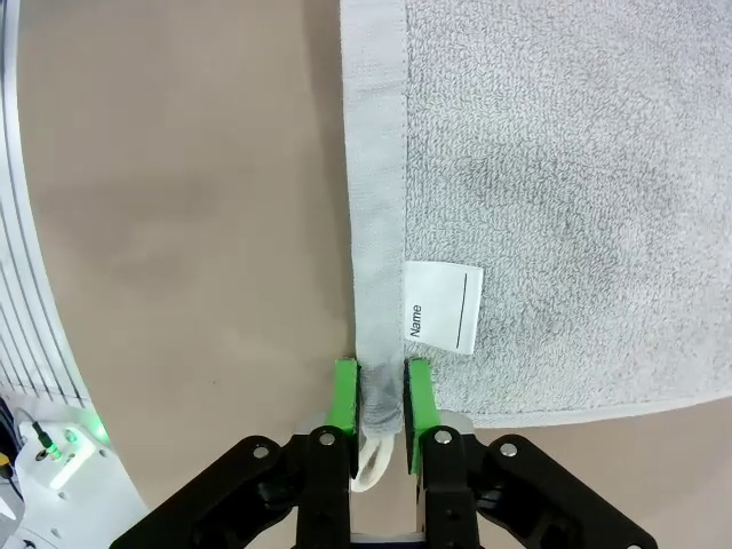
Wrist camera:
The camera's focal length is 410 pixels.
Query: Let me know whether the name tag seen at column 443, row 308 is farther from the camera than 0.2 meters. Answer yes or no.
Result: no
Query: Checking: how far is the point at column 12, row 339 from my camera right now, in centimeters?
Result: 36.2 centimeters
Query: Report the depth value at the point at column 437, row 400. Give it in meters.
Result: 0.149 meters
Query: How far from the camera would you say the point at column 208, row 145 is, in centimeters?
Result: 12.7 centimeters
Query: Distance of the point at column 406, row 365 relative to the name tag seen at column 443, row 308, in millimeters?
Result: 24 millimeters
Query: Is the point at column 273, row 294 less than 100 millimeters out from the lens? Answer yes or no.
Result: no
